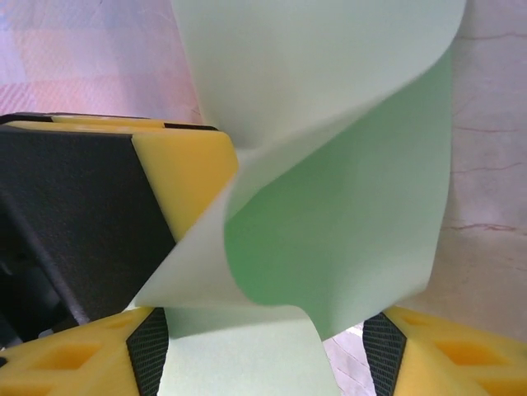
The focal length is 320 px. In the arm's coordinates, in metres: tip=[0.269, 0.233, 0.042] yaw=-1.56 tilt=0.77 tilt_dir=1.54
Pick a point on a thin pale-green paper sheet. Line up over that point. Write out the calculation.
Thin pale-green paper sheet: pixel (321, 233)
Going straight down, the gripper lands at: (264, 321)
Offset right in the picture ~ 0.004 m
Offset up in the picture ~ 0.023 m
Picture right, in the arm's axes = (cos(yaw), sin(yaw)) = (cos(-1.56), sin(-1.56)) = (0.011, -1.000)
Picture up, in the arm's axes = (-sin(yaw), cos(yaw)) = (1.000, 0.011)
Move = offset right * picture right + offset up * picture up = 0.004 * (0.011, -1.000) + 0.023 * (1.000, 0.011) = (0.023, -0.004) m
Target = tip + move = (0.269, 0.233) + (0.023, -0.004) = (0.292, 0.229) m
Length of the move = sqrt(0.023**2 + (-0.004)**2) = 0.023 m
Already lined up (within 0.02 m)? 0.023 >= 0.02, so no
